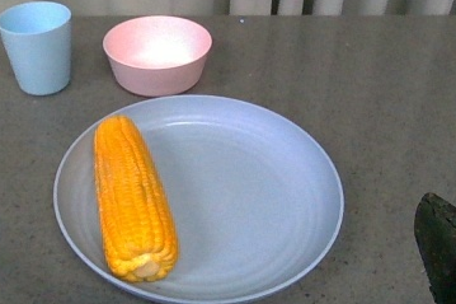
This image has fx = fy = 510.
Hooking the corn and towing it leftward across the picture would take it which way, toward the centre or away from the centre?
Answer: Away from the centre.
Drag the corn horizontally toward the nearest side edge of the frame. Which of its sides is at the back, left or right?
Answer: Right.
